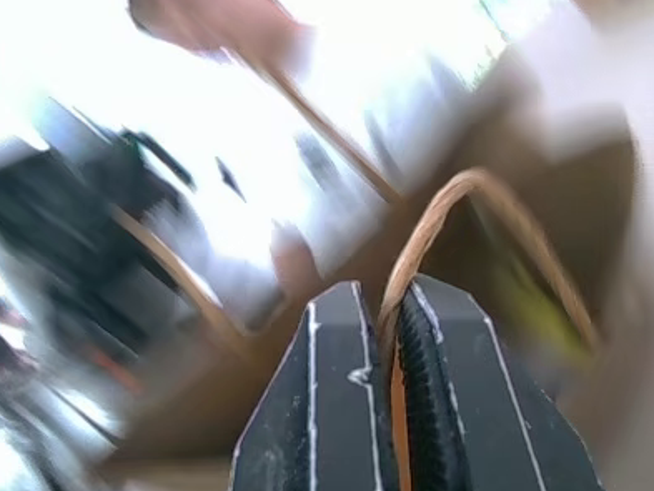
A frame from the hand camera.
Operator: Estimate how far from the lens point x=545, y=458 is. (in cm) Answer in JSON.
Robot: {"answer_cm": 6.2}
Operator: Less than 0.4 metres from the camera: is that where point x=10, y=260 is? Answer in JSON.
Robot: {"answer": true}
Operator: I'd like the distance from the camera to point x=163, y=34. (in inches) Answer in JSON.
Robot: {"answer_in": 34.7}
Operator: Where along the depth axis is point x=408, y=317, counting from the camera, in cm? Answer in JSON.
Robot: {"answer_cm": 8.3}
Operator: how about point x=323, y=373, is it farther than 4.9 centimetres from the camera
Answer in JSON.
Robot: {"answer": true}
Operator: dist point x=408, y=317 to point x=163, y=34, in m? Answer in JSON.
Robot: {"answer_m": 0.882}
